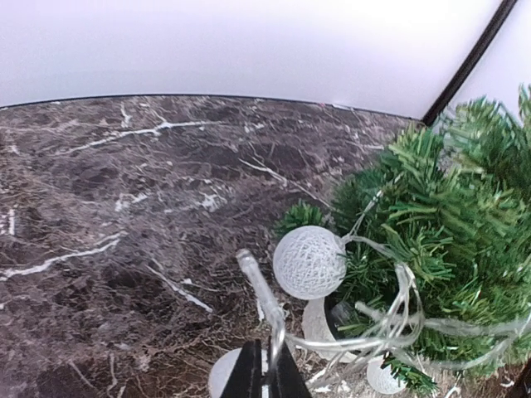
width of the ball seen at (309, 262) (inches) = 2
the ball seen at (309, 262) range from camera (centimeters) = 17
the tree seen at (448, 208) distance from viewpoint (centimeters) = 12
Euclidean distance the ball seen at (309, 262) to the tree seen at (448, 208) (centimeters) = 9
